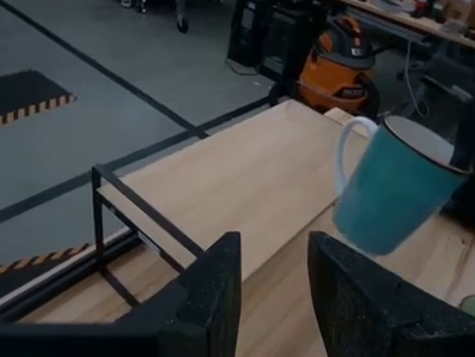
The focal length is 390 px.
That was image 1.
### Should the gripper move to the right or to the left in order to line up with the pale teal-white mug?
right

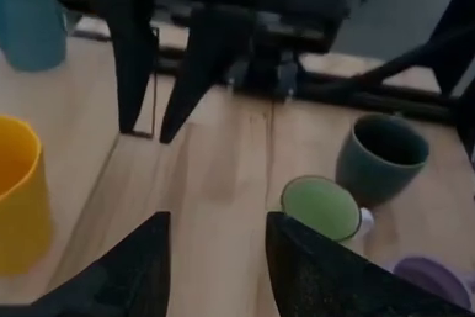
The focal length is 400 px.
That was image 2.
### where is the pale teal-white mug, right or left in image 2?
left

